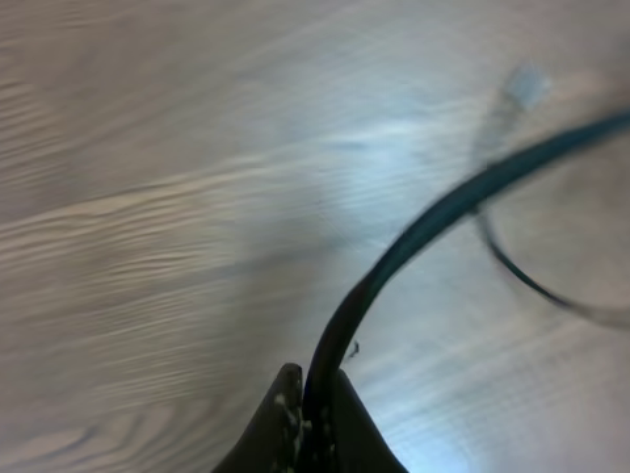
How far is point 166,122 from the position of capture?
311 mm

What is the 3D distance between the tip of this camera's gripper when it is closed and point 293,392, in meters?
0.018

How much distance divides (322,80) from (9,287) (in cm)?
27.6

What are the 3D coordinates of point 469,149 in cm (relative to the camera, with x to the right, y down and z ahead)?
(11.2, -6.3, 30.7)

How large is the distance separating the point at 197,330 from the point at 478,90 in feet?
0.883

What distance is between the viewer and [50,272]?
12.39 inches

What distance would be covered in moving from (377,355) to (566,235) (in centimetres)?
16.3

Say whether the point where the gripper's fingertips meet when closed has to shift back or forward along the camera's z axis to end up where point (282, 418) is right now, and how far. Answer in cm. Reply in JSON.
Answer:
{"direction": "back", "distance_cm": 2.7}

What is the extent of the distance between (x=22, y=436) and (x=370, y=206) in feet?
1.018

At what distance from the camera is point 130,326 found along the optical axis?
0.315 m

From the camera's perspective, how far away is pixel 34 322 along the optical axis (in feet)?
1.036

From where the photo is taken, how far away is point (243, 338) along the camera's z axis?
313 millimetres

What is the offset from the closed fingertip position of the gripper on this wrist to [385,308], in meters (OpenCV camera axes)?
(0.051, 0.018, 0.216)

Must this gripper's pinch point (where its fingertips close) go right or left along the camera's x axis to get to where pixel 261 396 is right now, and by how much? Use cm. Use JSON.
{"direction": "left", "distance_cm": 3.9}

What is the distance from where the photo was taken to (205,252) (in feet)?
1.025

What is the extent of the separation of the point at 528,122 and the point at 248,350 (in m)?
0.262

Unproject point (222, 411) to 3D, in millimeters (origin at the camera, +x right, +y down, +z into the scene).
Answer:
(-68, 130, 315)

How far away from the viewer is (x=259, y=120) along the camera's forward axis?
310 mm

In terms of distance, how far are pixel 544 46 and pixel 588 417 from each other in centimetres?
27.4

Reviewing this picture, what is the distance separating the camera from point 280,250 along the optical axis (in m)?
0.311

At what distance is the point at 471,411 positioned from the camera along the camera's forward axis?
0.311 meters

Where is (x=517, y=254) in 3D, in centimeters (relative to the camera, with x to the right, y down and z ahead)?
(14.8, 1.3, 30.8)
